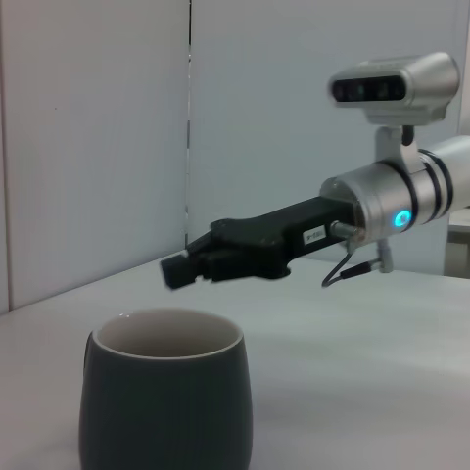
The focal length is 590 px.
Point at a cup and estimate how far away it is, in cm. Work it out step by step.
Location: (166, 394)
Edges: (83, 389), (250, 389)
Size in pixels = 250 - 83 = 167 px
Actual size ~ 8.6 cm
Depth = focal length * actual size / size in pixels = 590 * 8.6 / 167 = 30.4 cm
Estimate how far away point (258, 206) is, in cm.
92.3
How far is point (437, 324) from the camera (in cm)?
61.6
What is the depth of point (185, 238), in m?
0.973
